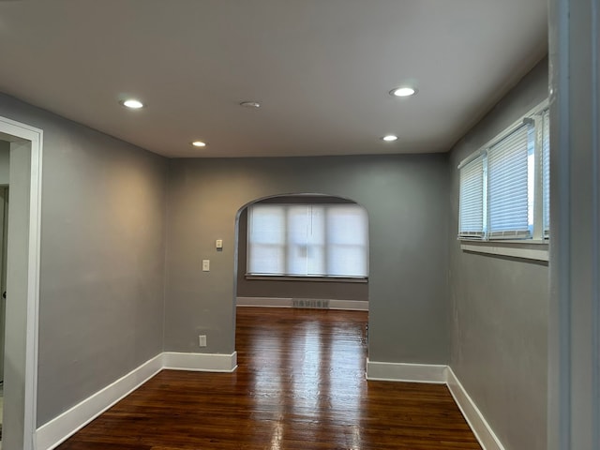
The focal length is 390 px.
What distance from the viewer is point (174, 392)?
376 cm

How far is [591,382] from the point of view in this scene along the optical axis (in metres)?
0.44

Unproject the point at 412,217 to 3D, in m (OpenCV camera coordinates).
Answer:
(1.19, -0.08, 4.13)

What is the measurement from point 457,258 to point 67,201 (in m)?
3.31

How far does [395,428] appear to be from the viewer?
3.08 meters

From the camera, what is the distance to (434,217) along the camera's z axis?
4094 mm

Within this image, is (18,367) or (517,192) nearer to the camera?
(517,192)

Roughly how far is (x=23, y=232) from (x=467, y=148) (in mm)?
3374

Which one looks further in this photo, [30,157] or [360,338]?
[360,338]

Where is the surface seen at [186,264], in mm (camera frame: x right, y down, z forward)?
(-1293, 452, 4430)

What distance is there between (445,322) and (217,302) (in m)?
2.47

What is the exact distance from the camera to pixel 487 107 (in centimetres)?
260

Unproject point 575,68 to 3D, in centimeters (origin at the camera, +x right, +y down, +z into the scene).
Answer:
(33, -18, 46)

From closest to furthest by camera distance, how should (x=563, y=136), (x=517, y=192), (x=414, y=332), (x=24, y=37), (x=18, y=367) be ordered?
(x=563, y=136) → (x=24, y=37) → (x=517, y=192) → (x=18, y=367) → (x=414, y=332)

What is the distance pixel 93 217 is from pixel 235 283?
176 centimetres

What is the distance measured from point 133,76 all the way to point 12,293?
1.67m

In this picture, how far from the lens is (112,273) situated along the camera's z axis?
3.46 meters

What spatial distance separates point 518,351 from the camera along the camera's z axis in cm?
217

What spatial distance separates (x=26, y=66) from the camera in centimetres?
200

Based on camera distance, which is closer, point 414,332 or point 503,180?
point 503,180

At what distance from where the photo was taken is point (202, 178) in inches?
174

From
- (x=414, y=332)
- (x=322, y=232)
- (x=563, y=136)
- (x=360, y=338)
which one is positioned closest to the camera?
(x=563, y=136)

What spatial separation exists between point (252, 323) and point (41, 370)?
4.28 m
